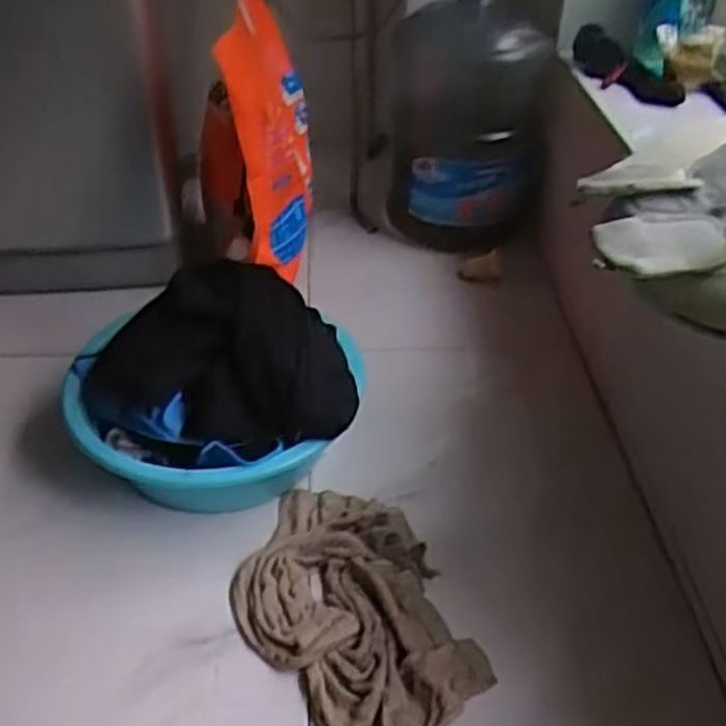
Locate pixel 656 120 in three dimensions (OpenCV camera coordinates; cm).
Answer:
(42.6, -35.2, 117.4)

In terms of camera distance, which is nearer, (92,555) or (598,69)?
(92,555)

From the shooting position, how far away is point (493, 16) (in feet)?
4.321

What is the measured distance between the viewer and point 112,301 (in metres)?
1.267

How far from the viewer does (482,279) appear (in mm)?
1356

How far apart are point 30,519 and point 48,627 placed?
0.155m

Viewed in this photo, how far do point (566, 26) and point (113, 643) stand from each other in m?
1.148

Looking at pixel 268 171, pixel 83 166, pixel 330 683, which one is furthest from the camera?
pixel 83 166

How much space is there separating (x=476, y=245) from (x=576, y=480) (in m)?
0.550

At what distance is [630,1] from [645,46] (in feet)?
0.333

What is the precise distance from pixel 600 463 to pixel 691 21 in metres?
0.694

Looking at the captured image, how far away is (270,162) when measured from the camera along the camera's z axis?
1.143m

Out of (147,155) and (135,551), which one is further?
(147,155)

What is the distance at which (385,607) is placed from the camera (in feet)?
2.723

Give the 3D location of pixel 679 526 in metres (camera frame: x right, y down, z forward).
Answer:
(0.315, 0.163, 0.800)

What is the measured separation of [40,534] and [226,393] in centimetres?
29.7

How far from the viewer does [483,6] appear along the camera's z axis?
1298 mm

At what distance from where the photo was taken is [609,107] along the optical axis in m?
1.199

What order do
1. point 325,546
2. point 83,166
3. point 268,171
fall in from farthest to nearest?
point 83,166, point 268,171, point 325,546

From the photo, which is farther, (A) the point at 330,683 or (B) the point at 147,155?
(B) the point at 147,155

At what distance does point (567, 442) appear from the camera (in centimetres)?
108.2

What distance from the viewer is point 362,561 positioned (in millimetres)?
880

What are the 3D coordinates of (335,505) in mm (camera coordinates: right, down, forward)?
(-33, 170, 952)
